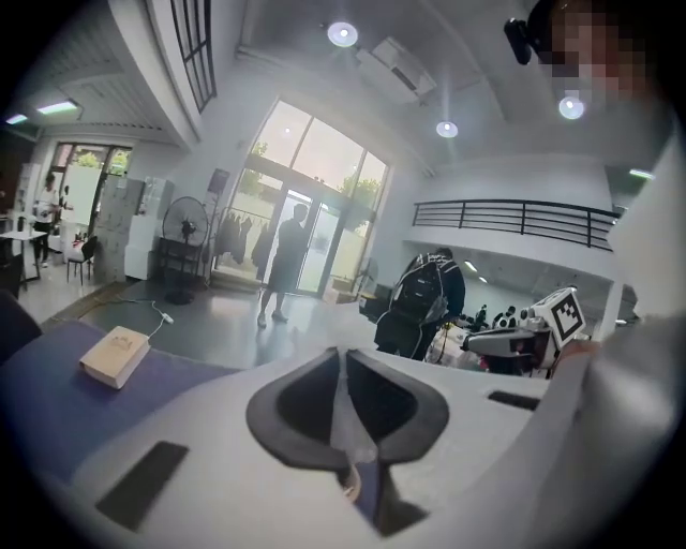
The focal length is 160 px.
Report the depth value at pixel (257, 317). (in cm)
roughly 222.9 cm
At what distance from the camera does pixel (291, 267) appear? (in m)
roughly 2.137 m
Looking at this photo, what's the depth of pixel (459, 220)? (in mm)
roughly 3614 mm
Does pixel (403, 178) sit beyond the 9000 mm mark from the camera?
no
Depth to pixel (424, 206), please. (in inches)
roughly 180.7 in
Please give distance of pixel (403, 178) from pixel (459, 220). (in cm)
roughly 213.6 cm
